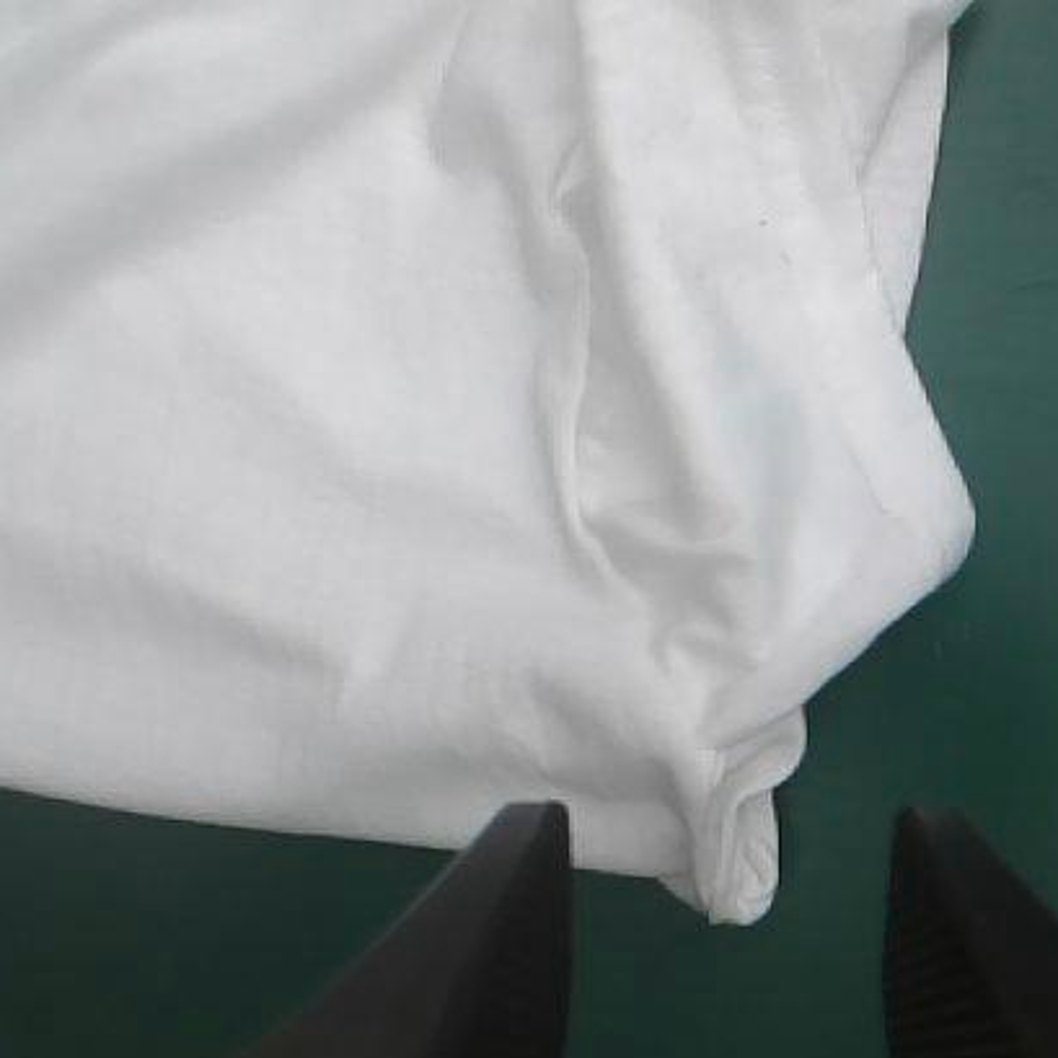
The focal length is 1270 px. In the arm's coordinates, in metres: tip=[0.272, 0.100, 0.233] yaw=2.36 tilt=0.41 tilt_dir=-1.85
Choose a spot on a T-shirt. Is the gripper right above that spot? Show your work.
T-shirt: at (743, 777)
Going straight down, the gripper lands at: (863, 711)
Gap right in the image ≈ -0.021 m
Gap up in the image ≈ -0.011 m
Image right, in the arm's axes = (cos(yaw), sin(yaw)) = (cos(2.36), sin(2.36)) = (-0.710, 0.704)
Image up, in the arm's axes = (-sin(yaw), cos(yaw)) = (-0.704, -0.710)
Move = gap right × image right + gap up × image up = -0.021 × (-0.710, 0.704) + (-0.011) × (-0.704, -0.710) = (0.023, -0.007) m
Target = tip + move = (0.272, 0.100) + (0.023, -0.007) = (0.295, 0.093) m
Length of the move = √(0.023² + (-0.007)²) = 0.024 m
Lined up (within 0.02 m)? 0.024 ≥ 0.02, so no
